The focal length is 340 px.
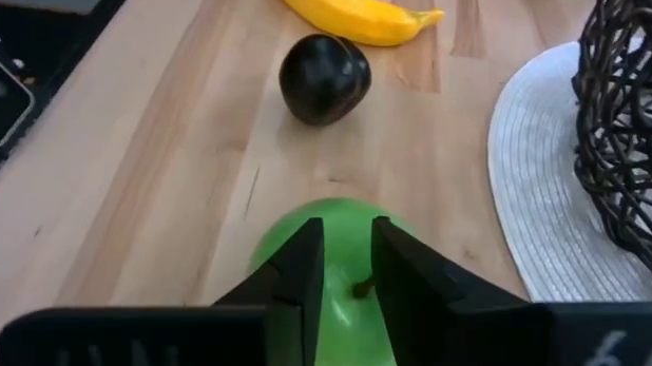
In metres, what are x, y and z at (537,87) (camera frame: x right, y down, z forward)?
(0.170, -0.077, 0.275)

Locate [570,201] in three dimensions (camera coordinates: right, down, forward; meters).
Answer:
(0.156, 0.012, 0.220)

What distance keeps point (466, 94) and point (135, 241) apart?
0.822 ft

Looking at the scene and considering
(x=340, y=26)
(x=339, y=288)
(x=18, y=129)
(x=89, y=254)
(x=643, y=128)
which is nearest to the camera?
(x=339, y=288)

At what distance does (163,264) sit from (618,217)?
253 mm

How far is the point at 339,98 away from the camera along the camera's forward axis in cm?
20.7

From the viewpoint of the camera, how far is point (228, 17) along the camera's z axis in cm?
29.2

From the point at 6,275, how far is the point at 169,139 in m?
0.110

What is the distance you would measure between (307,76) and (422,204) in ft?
0.343

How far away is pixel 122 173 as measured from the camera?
20.8 cm

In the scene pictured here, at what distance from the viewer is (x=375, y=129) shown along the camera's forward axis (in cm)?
24.2

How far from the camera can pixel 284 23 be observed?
0.966ft

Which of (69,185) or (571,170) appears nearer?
(69,185)

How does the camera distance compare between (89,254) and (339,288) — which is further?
(89,254)

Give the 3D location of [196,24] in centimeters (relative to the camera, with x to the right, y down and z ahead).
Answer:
(-10.9, -13.3, 28.4)

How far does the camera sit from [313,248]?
8.3 cm

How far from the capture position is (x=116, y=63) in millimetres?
254

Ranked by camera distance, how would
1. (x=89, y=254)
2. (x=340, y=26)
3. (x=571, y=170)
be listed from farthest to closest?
(x=340, y=26) > (x=571, y=170) > (x=89, y=254)

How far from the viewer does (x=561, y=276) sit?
0.195 metres

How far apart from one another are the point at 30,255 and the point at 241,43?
20.1 centimetres

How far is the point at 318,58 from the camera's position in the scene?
20.1cm

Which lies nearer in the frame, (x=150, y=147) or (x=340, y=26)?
(x=150, y=147)

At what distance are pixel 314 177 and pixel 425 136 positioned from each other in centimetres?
8.6
